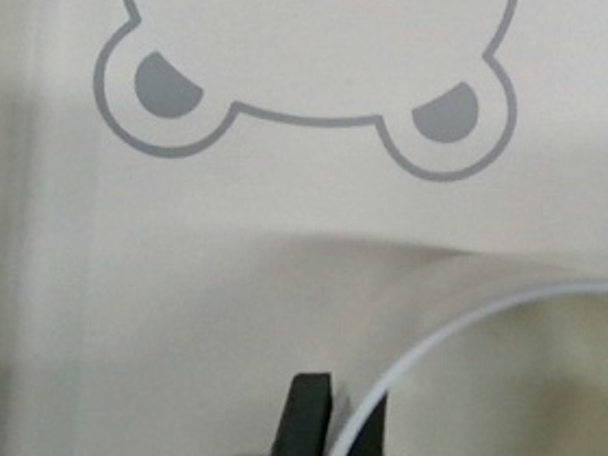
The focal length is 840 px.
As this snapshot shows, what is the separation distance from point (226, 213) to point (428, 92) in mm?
52

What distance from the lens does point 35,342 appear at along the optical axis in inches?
7.63

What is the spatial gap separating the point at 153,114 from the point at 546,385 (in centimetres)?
10.9

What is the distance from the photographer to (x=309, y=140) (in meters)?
0.187

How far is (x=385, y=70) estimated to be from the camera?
18.5 cm

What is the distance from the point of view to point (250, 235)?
0.625ft

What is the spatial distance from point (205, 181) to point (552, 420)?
3.81 inches

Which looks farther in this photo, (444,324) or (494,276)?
(494,276)

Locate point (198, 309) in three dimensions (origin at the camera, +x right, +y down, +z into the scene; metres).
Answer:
(-0.023, 0.018, 0.193)

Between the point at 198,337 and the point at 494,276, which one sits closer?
the point at 494,276

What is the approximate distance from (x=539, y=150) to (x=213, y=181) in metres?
0.074

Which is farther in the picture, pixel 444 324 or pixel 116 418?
pixel 116 418

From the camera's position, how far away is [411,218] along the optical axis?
18.9cm

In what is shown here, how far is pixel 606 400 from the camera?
0.189 meters

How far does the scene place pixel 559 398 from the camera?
195 mm

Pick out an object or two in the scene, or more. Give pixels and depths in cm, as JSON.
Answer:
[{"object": "cup", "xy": [598, 444], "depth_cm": 18.9}]

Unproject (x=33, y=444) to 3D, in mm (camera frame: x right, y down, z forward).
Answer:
(-59, 47, 196)

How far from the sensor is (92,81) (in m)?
0.187
